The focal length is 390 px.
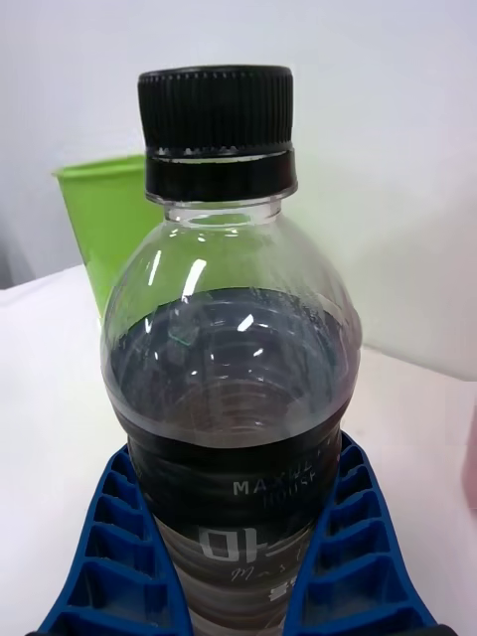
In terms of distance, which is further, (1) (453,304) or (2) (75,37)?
(2) (75,37)

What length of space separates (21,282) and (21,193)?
422mm

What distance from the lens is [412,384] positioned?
369mm

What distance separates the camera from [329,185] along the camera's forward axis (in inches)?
15.33

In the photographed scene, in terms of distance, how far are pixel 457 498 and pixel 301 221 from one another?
29.6 cm

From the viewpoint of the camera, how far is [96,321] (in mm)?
573

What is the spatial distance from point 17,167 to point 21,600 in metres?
0.963

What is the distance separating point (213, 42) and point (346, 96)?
0.561 ft

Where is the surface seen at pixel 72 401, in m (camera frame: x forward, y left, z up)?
(0.401, 0.167, -0.083)

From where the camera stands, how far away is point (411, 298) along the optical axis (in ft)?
1.246

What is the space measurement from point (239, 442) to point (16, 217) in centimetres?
120.4

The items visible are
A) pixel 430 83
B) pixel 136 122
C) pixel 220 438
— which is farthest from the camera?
pixel 136 122

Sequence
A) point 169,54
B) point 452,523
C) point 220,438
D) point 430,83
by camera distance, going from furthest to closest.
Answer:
point 169,54 > point 430,83 > point 452,523 > point 220,438

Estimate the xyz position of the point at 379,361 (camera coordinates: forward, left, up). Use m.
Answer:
(0.409, -0.152, -0.042)

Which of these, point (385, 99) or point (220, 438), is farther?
point (385, 99)

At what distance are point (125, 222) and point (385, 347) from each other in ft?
0.988

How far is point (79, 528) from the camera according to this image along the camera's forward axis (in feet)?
0.881

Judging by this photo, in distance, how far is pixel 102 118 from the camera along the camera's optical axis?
0.607m

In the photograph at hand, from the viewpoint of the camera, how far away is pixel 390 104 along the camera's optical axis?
0.321 meters

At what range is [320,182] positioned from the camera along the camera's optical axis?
15.56 inches

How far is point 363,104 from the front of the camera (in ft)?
1.098

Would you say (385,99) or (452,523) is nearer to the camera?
(452,523)

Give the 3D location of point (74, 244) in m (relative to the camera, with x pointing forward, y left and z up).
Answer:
(0.891, 0.367, 0.174)
